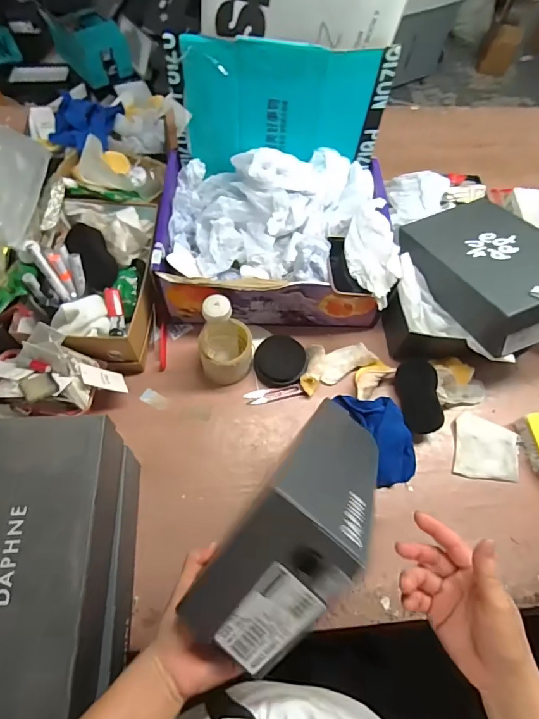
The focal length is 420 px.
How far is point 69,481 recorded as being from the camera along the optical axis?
465mm

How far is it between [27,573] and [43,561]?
17 mm

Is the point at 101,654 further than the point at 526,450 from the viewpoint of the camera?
No

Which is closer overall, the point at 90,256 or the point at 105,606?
the point at 105,606

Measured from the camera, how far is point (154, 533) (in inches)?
24.37

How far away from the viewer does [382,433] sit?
2.211ft

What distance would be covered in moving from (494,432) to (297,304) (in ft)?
1.30

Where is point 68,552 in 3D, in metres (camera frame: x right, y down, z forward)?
(-0.209, 0.201, 0.436)

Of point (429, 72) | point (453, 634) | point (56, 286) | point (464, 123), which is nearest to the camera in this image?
point (453, 634)

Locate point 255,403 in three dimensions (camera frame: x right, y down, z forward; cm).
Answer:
(-2.4, 7.6, 72.5)

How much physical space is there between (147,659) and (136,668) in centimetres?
1.1

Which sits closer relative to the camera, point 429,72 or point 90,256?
point 90,256

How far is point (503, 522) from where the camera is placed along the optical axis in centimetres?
64.6

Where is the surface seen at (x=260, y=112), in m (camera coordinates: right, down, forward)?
(-0.015, -0.422, 0.716)

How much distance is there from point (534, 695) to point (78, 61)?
251.8cm

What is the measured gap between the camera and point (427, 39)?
6.908 feet

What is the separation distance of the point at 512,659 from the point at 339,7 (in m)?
0.79

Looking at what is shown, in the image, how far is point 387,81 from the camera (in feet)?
2.20

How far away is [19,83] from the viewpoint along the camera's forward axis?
2161mm

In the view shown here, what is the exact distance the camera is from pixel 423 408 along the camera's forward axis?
0.70 m

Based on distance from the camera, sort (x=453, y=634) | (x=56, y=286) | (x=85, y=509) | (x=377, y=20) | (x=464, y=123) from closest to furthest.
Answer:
(x=453, y=634), (x=85, y=509), (x=377, y=20), (x=56, y=286), (x=464, y=123)

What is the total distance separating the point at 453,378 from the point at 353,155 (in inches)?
17.46

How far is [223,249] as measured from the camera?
27.92 inches
